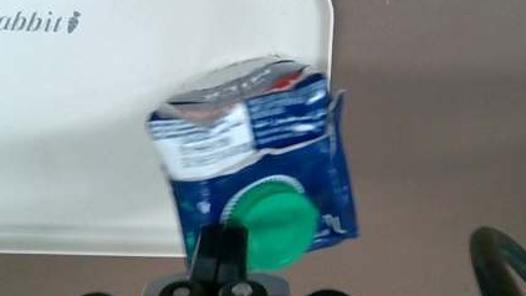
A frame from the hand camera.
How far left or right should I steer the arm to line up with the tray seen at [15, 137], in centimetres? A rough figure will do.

left by 17

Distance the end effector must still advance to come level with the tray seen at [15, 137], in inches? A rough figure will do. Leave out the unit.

8

